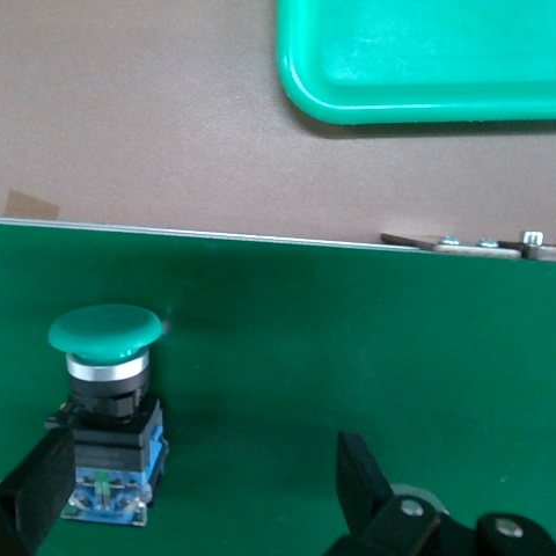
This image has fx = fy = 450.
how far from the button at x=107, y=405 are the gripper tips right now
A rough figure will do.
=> around 4 cm
